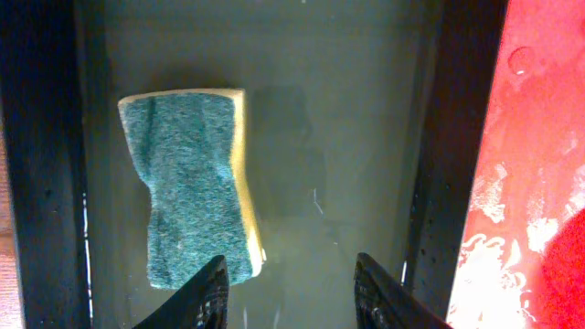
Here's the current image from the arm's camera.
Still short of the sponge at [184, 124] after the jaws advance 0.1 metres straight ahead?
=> No.
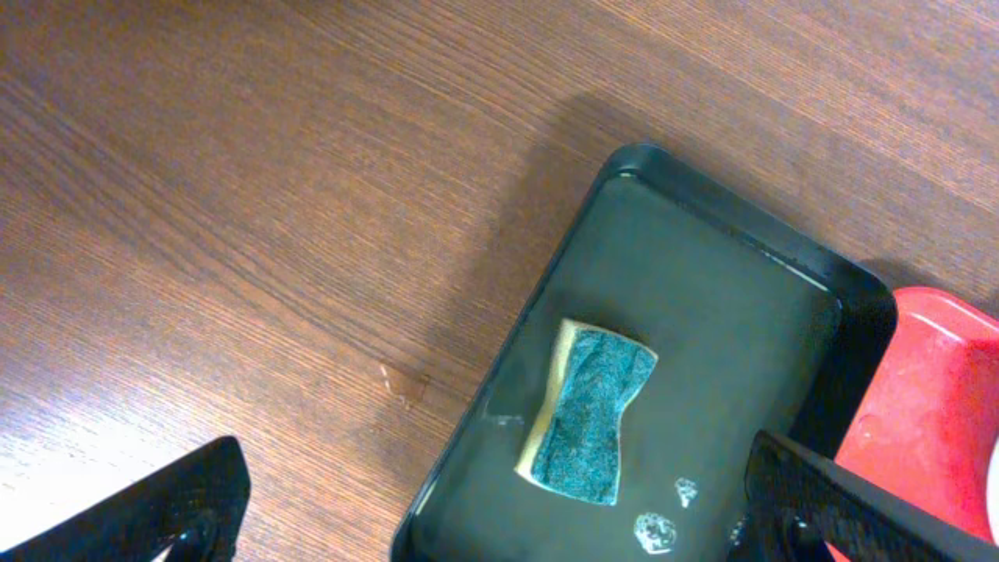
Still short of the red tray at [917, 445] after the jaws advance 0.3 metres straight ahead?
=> No.
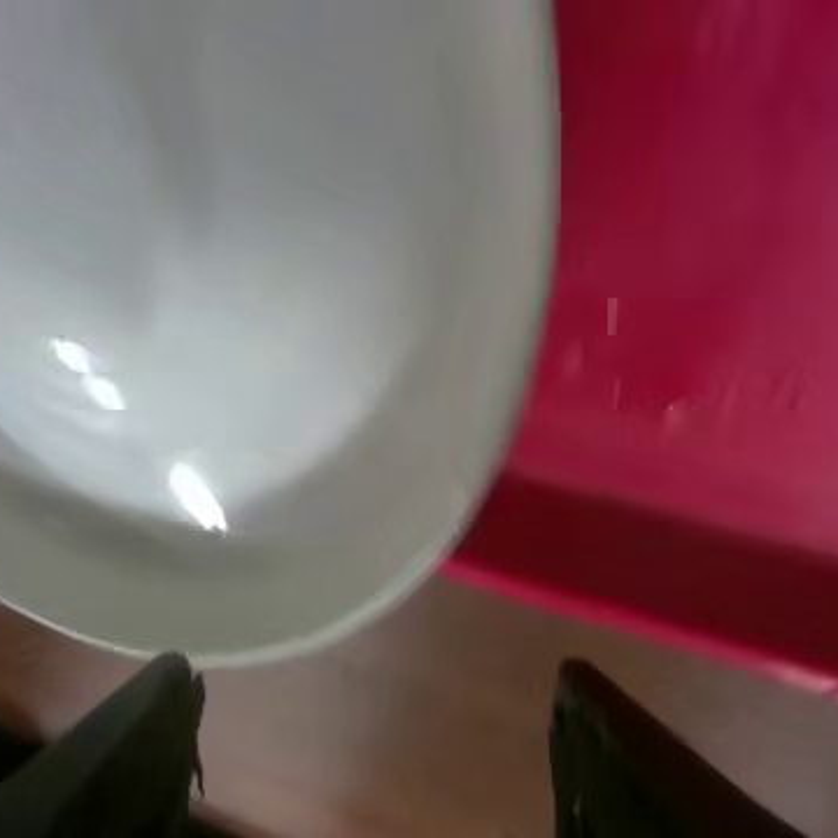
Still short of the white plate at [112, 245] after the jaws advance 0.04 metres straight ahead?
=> Yes.
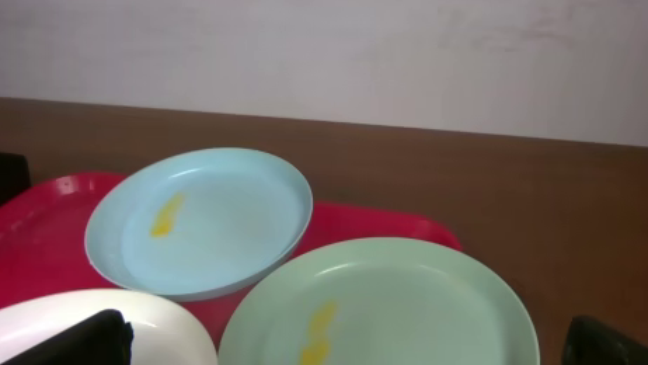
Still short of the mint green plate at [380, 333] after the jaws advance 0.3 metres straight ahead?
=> No.
